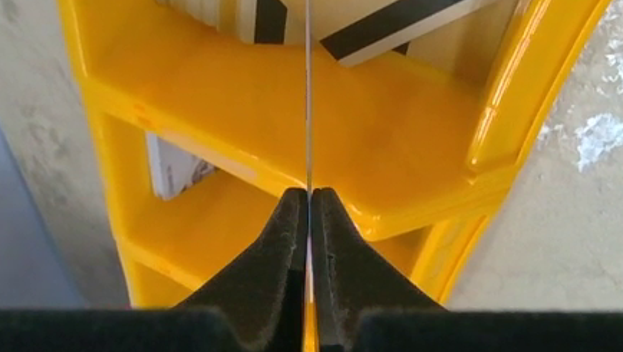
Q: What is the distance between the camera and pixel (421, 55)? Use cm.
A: Roughly 25.9 centimetres from the viewpoint.
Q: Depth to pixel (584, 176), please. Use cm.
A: Pixel (584, 176) sits about 27.0 centimetres away.
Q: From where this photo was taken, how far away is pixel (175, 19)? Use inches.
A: Somewhere near 10.6 inches.
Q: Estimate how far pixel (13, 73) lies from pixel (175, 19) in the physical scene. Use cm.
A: Best guess: 23.5 centimetres.
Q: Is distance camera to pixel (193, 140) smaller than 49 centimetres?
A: Yes
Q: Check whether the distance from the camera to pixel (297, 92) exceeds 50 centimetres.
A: No
